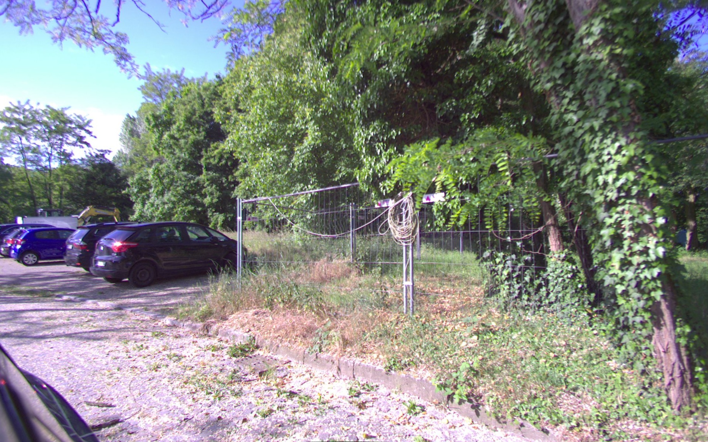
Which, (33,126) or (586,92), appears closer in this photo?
(586,92)

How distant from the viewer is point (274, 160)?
15.8m

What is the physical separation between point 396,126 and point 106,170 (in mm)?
53576

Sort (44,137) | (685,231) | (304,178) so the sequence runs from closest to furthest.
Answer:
(685,231), (304,178), (44,137)

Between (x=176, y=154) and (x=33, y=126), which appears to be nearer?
(x=176, y=154)

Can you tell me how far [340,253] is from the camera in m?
10.1

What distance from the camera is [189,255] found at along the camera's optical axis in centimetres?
1035

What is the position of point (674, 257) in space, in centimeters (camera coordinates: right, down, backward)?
(188, 21, -212)

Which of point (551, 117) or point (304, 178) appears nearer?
point (551, 117)

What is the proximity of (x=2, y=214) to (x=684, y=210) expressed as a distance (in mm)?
69898

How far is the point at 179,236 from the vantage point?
10.2 meters

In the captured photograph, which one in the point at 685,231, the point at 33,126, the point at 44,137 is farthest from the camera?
the point at 44,137

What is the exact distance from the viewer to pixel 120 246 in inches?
364

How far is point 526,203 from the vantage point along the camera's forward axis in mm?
2802

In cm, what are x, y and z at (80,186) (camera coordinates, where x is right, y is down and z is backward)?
(-3288, -403, -4514)

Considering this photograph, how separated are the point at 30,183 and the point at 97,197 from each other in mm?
6889

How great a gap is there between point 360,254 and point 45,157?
5148 centimetres

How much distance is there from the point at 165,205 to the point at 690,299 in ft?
114

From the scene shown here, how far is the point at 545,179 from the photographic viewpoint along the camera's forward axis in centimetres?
259

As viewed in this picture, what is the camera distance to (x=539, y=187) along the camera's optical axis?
2583 millimetres

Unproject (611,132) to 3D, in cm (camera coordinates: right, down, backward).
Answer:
(159, -51, -222)

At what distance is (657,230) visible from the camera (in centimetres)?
214

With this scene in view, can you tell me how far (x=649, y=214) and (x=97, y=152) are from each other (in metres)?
56.9
